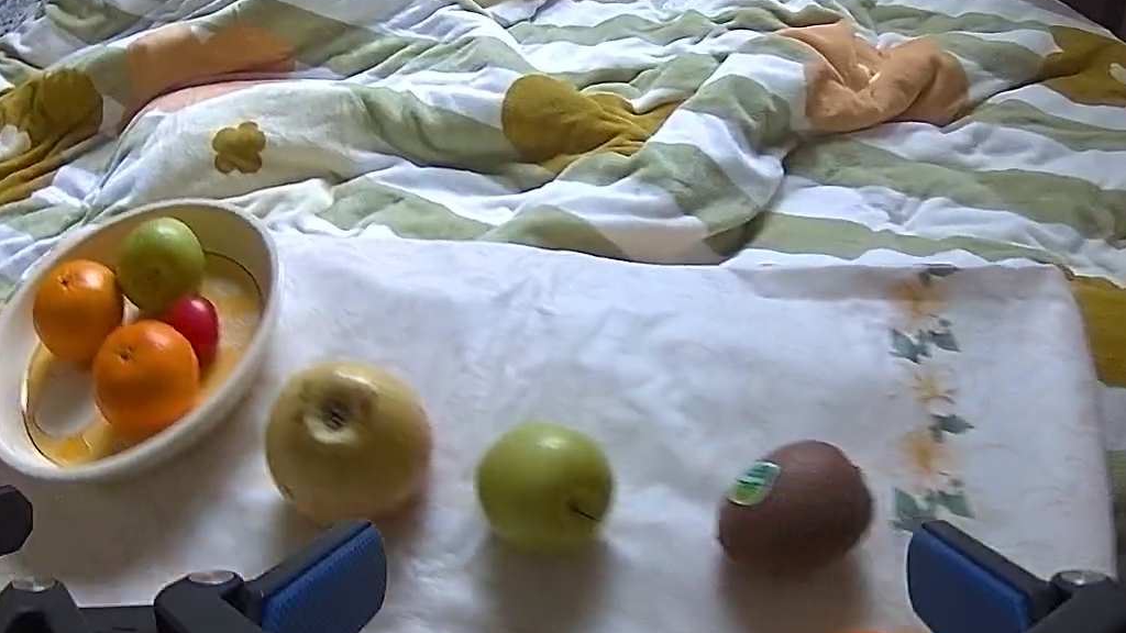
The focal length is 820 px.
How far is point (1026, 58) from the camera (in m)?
0.902
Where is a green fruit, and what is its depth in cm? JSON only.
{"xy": [542, 479], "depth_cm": 30.0}
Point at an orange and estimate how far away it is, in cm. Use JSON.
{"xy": [145, 365], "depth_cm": 32.9}
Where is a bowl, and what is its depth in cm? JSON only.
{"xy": [224, 231], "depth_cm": 42.5}
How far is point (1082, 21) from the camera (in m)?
1.037
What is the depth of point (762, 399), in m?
0.375
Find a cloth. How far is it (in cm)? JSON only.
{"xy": [958, 389], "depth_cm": 37.5}
